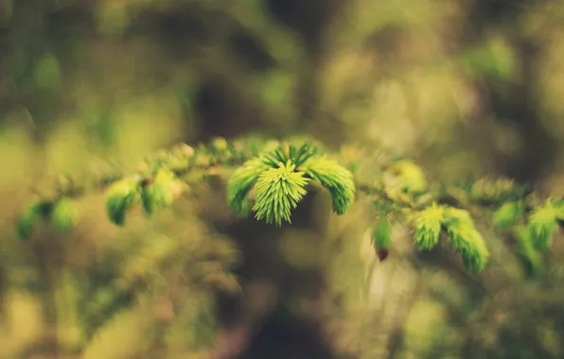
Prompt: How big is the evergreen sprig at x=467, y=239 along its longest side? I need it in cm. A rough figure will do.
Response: 3

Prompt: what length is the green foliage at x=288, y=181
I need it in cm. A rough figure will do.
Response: 5

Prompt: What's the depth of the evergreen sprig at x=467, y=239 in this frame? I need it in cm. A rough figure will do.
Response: 30

